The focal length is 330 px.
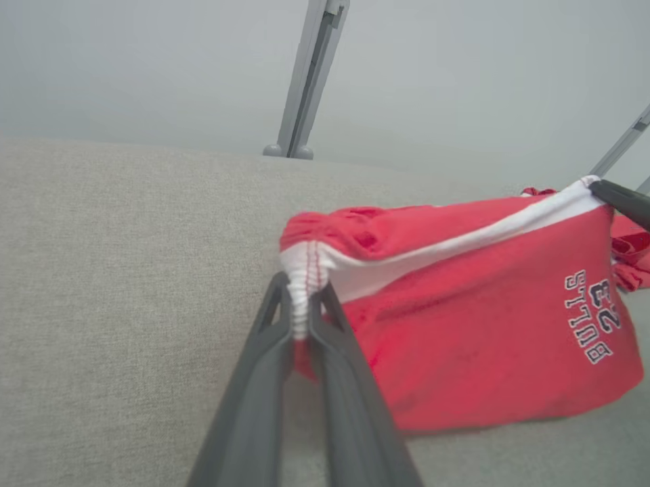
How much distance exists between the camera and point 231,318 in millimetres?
196

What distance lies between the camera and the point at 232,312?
7.83 inches

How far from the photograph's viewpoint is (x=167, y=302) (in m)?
0.191

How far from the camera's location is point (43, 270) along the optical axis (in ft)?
0.596

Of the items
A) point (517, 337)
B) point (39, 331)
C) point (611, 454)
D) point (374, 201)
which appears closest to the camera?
point (39, 331)

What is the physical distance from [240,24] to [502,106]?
62.5 centimetres

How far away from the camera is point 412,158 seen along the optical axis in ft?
2.749

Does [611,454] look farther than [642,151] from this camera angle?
No

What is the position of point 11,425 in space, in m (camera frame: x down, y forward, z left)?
(0.077, 0.124, 0.132)

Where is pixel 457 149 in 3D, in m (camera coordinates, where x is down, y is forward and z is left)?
(-0.237, 0.861, -0.331)

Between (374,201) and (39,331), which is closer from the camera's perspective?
(39,331)

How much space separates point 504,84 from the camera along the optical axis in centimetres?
78.0

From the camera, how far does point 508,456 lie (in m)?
0.188

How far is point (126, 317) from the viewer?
17.5 centimetres

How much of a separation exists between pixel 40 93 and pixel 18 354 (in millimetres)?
539

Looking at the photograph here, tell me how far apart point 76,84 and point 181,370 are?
56.1cm

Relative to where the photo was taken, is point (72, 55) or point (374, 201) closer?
point (374, 201)

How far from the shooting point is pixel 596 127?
37.75 inches

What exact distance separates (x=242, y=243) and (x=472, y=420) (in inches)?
7.29

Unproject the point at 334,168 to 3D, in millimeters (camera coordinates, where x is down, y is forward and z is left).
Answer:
(-90, 405, -11)

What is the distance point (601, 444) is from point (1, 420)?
0.342 m

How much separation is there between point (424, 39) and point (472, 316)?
65.1cm

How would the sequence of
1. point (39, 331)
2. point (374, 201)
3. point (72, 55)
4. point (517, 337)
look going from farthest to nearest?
point (72, 55) > point (374, 201) > point (517, 337) > point (39, 331)
